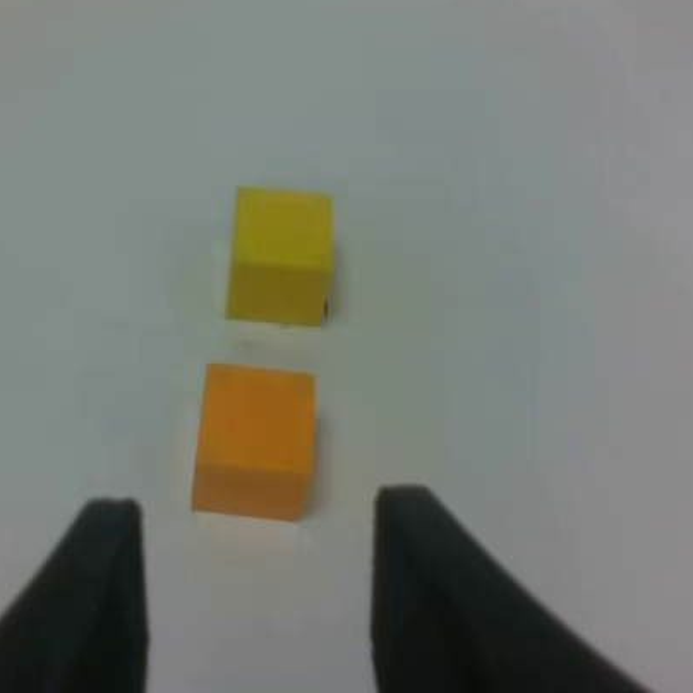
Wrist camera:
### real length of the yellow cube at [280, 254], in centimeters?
5.5 centimetres

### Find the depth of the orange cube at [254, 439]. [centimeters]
35.2 centimetres

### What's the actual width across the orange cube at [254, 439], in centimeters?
3.9 centimetres

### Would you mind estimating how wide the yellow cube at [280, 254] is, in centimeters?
3.9 centimetres

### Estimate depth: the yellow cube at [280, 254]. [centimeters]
40.2 centimetres

